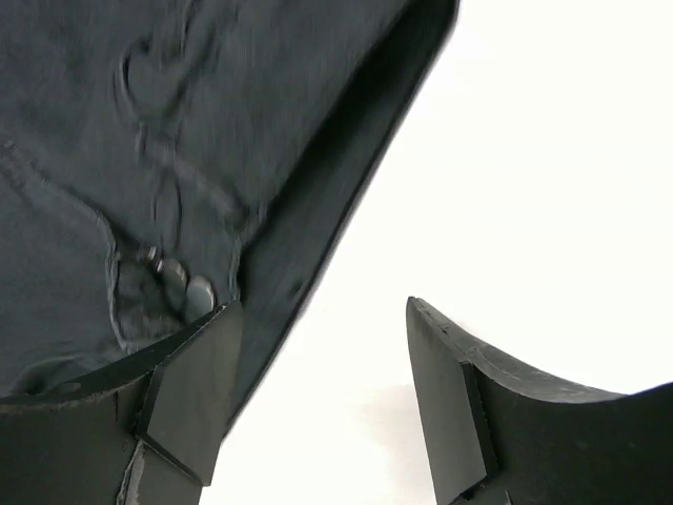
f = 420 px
Depth estimate for the spot at pixel (160,288), please.

21.1 cm

Depth estimate for the waistband seen at (190,158), please.

20.3 cm

Depth estimate for the spot at pixel (433,154), please.

16.4 cm

Depth estimate for the spot at pixel (478,289), please.

16.3 cm

Depth estimate for the spot at pixel (345,188), please.

17.9 cm

Depth estimate for the spot at pixel (476,372), please.

8.3 cm

